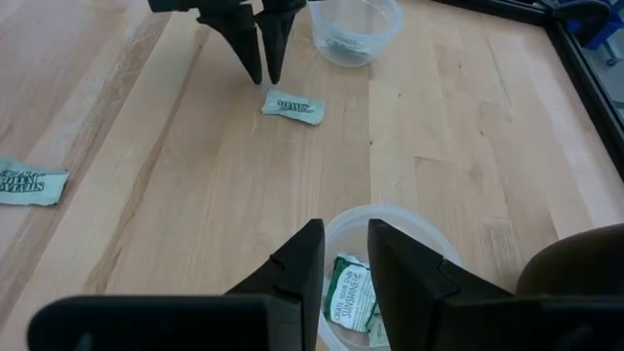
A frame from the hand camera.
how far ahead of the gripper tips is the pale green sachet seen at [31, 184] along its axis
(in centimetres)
12.0

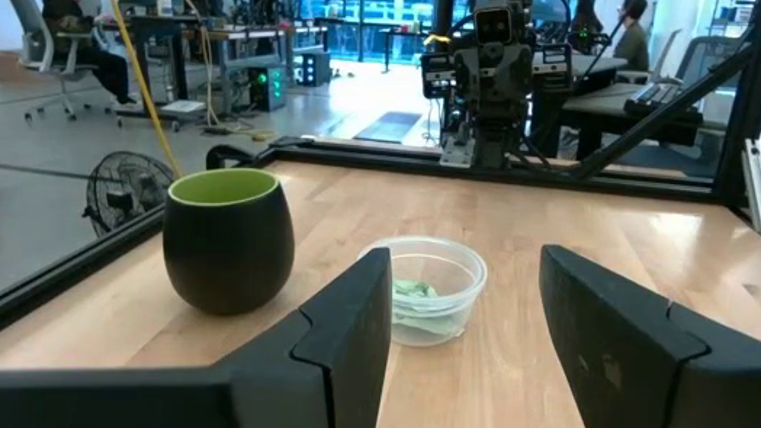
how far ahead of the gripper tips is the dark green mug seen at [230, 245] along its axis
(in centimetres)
22.0

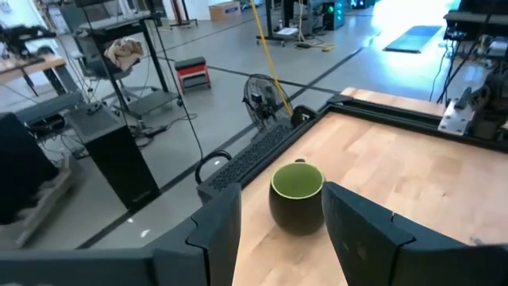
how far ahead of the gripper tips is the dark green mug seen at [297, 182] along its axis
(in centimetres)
30.1

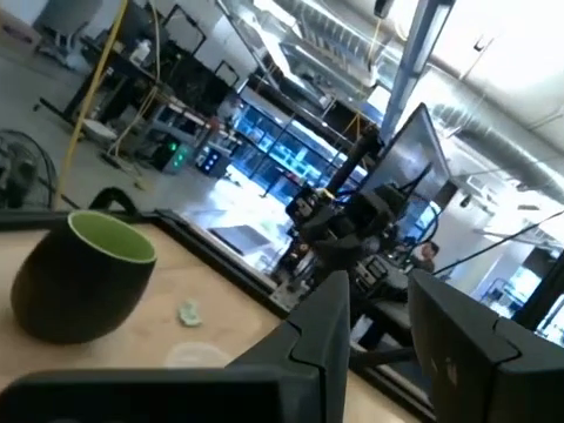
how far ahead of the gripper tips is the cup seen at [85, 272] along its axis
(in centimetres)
19.2

